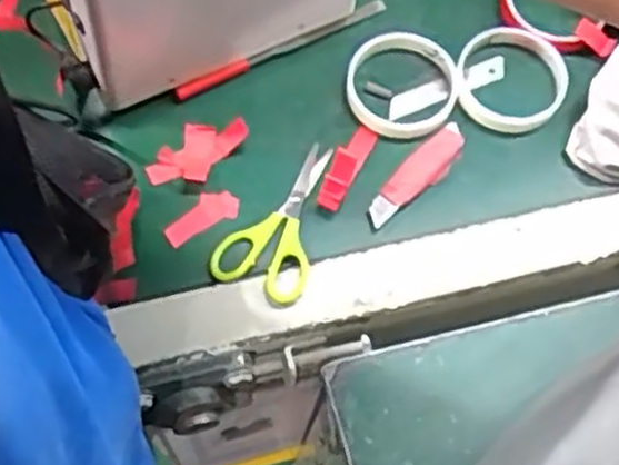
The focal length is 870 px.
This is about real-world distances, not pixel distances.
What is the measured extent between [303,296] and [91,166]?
0.544 feet

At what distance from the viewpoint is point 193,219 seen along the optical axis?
2.047ft

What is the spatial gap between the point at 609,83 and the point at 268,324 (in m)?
0.30

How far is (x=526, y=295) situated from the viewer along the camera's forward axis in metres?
0.62

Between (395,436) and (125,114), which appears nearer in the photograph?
(395,436)

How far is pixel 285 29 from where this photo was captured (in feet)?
2.22

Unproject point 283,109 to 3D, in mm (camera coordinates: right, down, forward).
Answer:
(-19, -92, 663)

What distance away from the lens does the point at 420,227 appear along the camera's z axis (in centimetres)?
62.9

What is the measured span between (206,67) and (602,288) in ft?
1.10

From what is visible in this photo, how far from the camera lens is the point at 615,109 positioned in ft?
2.10

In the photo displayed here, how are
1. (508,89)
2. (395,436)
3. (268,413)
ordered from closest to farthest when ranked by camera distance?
(395,436) → (508,89) → (268,413)

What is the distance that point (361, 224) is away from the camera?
2.068ft

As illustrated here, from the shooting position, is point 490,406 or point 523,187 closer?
point 490,406

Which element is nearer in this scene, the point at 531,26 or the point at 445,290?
the point at 445,290

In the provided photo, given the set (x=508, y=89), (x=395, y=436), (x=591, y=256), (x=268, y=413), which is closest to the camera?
(x=395, y=436)

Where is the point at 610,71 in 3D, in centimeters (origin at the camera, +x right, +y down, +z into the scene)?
(22.0, -11.7, 64.7)

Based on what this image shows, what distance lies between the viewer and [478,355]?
0.61 meters

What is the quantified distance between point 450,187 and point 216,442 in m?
0.34

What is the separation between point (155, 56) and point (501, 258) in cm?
28.6

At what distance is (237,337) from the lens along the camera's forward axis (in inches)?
22.97

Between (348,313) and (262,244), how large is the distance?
78 millimetres

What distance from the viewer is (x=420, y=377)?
60.0 cm

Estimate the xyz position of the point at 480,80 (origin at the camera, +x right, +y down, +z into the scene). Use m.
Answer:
(0.134, -0.119, 0.694)
